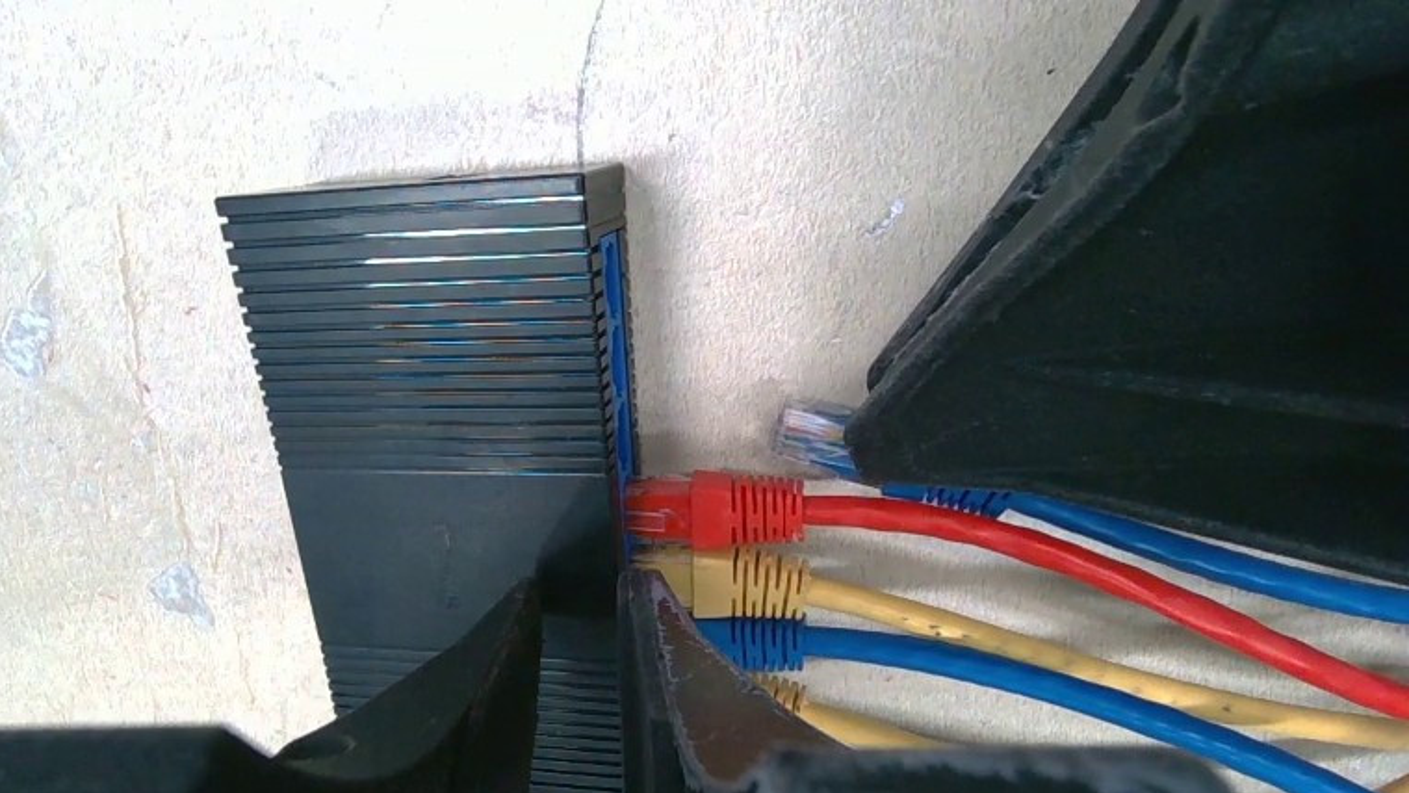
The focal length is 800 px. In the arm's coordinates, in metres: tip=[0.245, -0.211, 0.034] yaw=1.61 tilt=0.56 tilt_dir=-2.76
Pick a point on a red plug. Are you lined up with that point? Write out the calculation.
Red plug: pixel (717, 509)
Where the gripper would land: (591, 583)
Offset right in the image ≈ 0.023 m
Offset up in the image ≈ 0.013 m
Image right, in the arm's axes = (cos(yaw), sin(yaw)) = (cos(1.61), sin(1.61)) = (-0.039, 0.999)
Image up, in the arm's axes = (-sin(yaw), cos(yaw)) = (-0.999, -0.039)
Move = offset right * image right + offset up * image up = 0.023 * (-0.039, 0.999) + 0.013 * (-0.999, -0.039) = (-0.014, 0.022) m
Target = tip + move = (0.245, -0.211) + (-0.014, 0.022) = (0.231, -0.189) m
Length of the move = sqrt((-0.014)^2 + 0.022^2) = 0.026 m
Lined up (within 0.02 m)? 0.026 >= 0.02, so no
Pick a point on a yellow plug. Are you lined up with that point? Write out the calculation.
Yellow plug: pixel (739, 584)
Where the gripper would land: (591, 583)
Offset right in the image ≈ 0.027 m
Offset up in the image ≈ -0.001 m
Image right, in the arm's axes = (cos(yaw), sin(yaw)) = (cos(1.61), sin(1.61)) = (-0.039, 0.999)
Image up, in the arm's axes = (-sin(yaw), cos(yaw)) = (-0.999, -0.039)
Move = offset right * image right + offset up * image up = 0.027 * (-0.039, 0.999) + (-0.001) * (-0.999, -0.039) = (0.000, 0.027) m
Target = tip + move = (0.245, -0.211) + (0.000, 0.027) = (0.245, -0.184) m
Length of the move = sqrt(0.000^2 + 0.027^2) = 0.027 m
Lined up (within 0.02 m)? 0.027 >= 0.02, so no
